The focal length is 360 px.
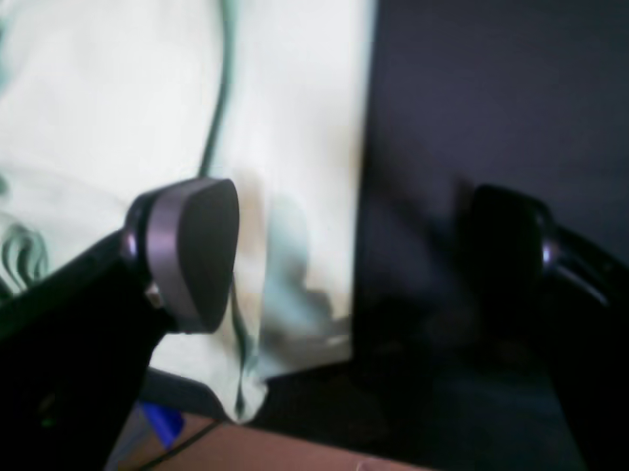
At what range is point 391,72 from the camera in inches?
5.30

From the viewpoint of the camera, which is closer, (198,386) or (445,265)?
(445,265)

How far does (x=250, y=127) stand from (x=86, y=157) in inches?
2.60

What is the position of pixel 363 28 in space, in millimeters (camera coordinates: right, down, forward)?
(19, -77, 132)

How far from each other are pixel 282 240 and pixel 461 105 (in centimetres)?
9.3

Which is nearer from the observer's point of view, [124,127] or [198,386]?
[124,127]

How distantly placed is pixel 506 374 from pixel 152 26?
0.195 m

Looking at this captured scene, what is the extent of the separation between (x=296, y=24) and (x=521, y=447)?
20.6cm

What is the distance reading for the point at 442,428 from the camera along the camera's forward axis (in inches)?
6.49

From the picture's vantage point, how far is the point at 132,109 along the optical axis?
0.142 meters

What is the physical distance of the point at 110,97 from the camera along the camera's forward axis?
0.468ft

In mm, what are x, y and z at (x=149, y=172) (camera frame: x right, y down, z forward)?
(-63, -24, 145)

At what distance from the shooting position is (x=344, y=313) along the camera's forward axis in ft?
0.542

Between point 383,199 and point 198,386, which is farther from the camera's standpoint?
point 198,386

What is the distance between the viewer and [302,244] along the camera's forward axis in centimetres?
16.3

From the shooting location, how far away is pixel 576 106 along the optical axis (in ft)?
0.383

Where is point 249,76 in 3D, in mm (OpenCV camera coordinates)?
(-24, -61, 140)

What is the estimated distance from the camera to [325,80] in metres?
0.141

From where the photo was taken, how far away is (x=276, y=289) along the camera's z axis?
0.569ft

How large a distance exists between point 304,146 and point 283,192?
2.2 cm

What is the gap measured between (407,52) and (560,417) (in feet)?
0.539
